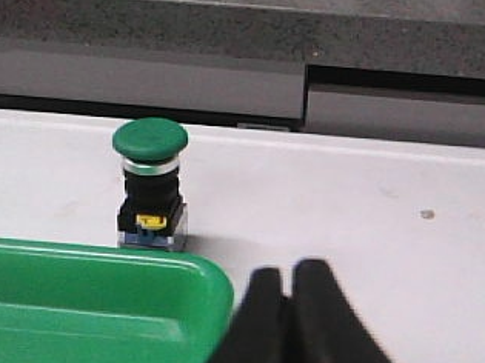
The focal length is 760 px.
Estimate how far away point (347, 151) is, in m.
0.533
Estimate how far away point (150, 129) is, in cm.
39.2
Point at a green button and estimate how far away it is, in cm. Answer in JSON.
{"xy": [153, 139], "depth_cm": 38.1}
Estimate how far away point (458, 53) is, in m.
0.508
